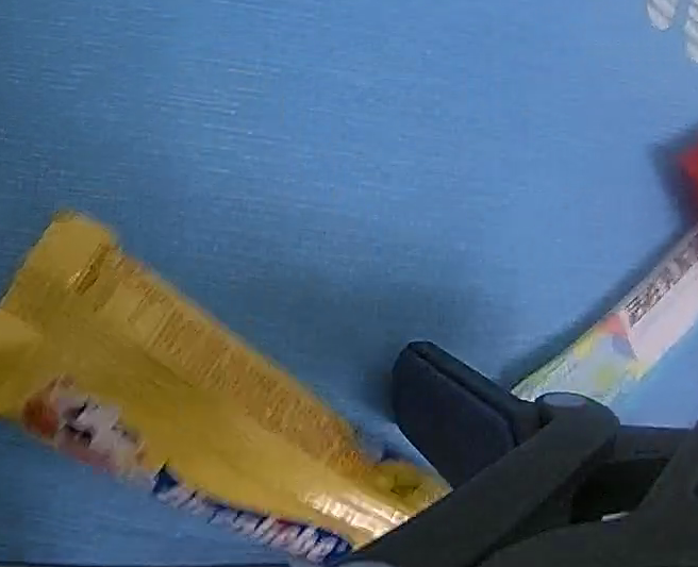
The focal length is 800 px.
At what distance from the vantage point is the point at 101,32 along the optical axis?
0.153 meters

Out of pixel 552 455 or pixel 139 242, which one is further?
pixel 139 242

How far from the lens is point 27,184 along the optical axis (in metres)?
0.146

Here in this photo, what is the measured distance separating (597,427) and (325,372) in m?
0.068

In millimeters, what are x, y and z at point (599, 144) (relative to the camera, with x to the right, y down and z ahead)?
(60, -30, 179)

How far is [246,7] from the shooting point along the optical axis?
6.36 inches

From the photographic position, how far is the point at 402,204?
165 millimetres

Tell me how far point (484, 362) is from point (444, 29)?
0.073 m

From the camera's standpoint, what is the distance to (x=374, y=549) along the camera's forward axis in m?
0.072

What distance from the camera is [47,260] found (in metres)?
0.124

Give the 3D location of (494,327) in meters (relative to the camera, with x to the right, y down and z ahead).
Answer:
(0.031, 0.010, 0.167)

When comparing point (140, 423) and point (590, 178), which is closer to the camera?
point (140, 423)

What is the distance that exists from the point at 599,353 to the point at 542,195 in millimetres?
37

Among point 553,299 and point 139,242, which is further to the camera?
point 553,299

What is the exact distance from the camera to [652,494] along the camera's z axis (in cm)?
8.1

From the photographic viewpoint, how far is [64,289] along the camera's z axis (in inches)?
4.87

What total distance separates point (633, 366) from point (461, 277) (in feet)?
0.154

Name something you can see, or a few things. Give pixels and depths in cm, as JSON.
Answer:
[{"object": "yellow bar", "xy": [183, 398], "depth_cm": 12.9}, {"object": "blue cloth", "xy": [55, 84], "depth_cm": 15.0}]
